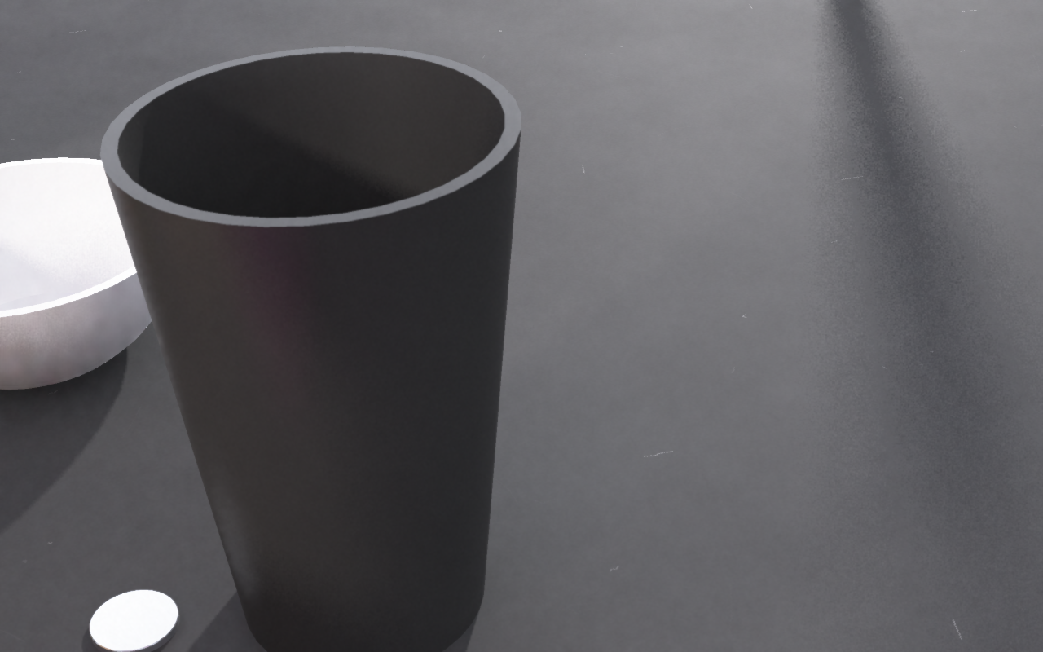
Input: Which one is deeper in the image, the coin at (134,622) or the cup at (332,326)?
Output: coin
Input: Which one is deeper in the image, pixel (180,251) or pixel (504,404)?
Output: pixel (504,404)
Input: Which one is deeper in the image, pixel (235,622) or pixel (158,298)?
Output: pixel (235,622)
